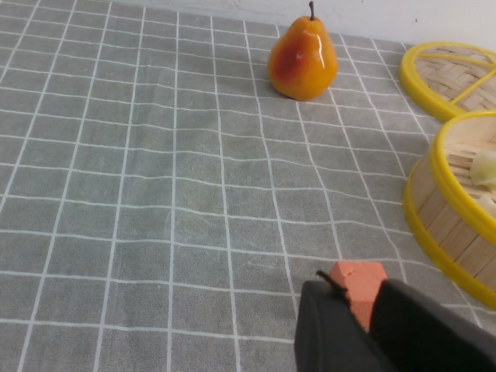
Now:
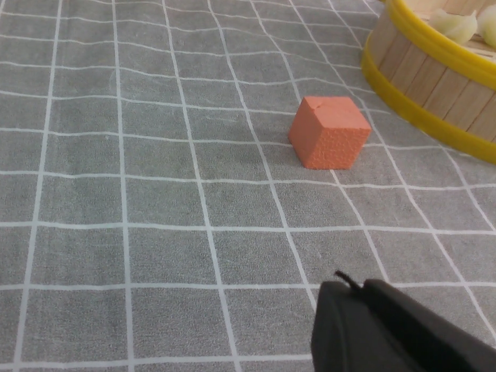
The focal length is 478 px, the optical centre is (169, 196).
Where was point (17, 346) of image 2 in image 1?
out of view
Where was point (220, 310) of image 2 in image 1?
out of view
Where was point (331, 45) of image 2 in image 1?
[375, 175]
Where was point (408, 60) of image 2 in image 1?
[443, 215]
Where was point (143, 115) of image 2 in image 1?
[192, 261]
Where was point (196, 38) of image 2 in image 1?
[246, 169]
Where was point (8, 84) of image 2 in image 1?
[80, 226]
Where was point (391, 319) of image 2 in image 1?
on the gripper
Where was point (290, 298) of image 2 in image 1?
out of view
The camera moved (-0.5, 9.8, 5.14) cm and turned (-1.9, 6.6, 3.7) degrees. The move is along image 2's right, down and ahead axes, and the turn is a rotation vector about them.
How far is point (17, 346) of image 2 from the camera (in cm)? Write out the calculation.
In image 1: out of view, so can't triangulate
Estimated depth ≈ 20.7 cm
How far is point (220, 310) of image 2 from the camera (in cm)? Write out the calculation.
In image 1: out of view, so can't triangulate
Estimated depth ≈ 23.6 cm
